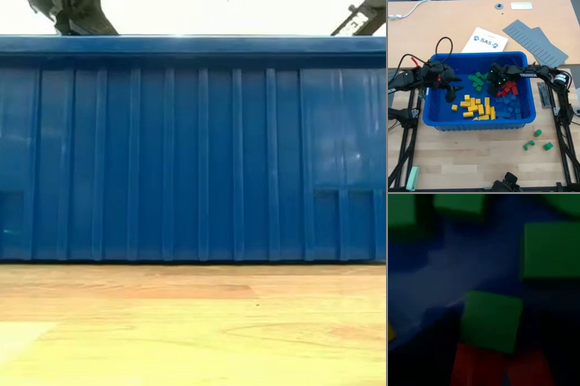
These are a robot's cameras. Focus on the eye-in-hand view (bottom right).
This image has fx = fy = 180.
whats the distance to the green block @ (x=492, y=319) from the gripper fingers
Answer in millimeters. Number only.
6
